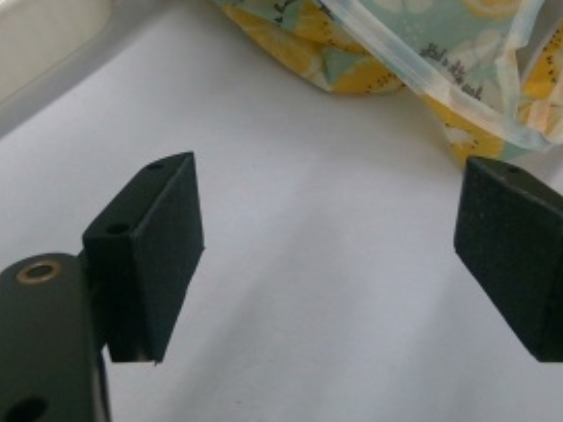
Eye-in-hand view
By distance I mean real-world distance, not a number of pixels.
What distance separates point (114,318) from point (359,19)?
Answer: around 4.9 in
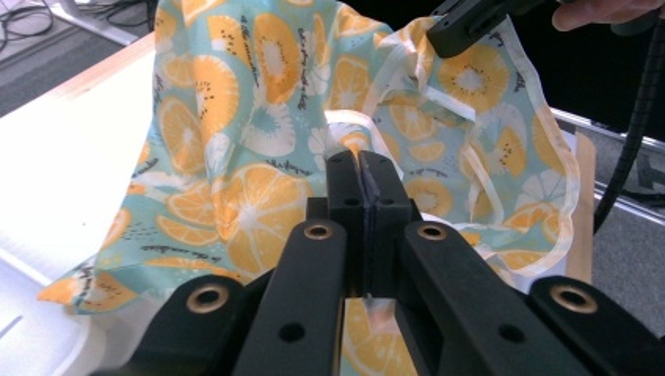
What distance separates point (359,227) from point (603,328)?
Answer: around 2.0 in
